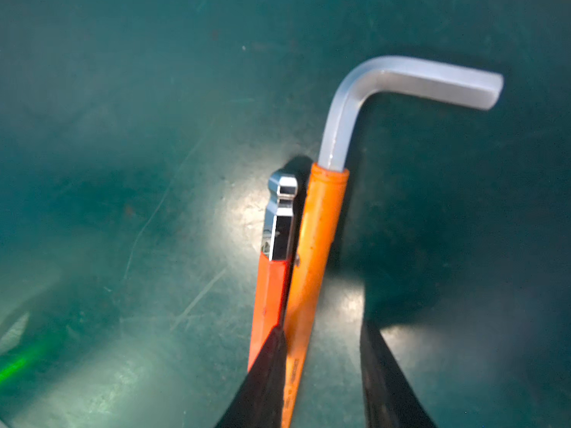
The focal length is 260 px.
The camera sees the orange-sleeved key at pixel (x=315, y=258) at a depth of 8.0cm.
The camera's distance to the red-sleeved key at pixel (x=273, y=297) comes out to 9.1cm.
The camera is separated from the spot at (x=473, y=20) by 5.6cm.
The estimated depth of the spot at (x=212, y=68) from the camera is 8.5cm.
From where the picture was taken, the spot at (x=479, y=356) is about 8.5cm away.
The camera depth at the spot at (x=313, y=211) is 7.5cm.
From where the picture was taken, the spot at (x=304, y=189) is about 8.7cm away.
The spot at (x=568, y=99) appears at a camera distance of 5.4cm.
